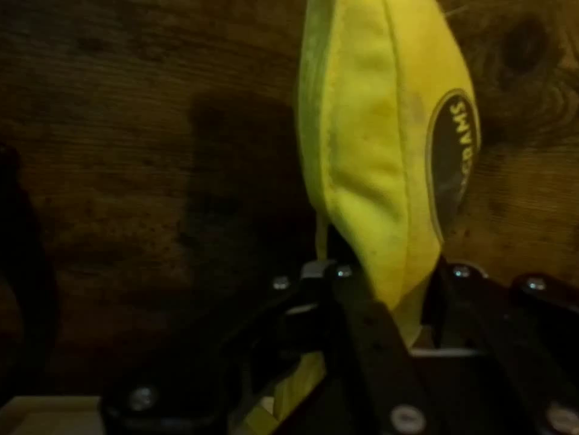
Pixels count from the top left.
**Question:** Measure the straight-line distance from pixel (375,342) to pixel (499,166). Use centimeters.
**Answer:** 19 cm

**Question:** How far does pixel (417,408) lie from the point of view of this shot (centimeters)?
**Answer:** 7 cm

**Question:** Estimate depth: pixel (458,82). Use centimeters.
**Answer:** 12 cm

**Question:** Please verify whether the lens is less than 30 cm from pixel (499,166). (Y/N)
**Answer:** Y

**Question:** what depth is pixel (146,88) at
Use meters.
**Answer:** 0.19 m

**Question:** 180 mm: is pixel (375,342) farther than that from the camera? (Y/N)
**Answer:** N

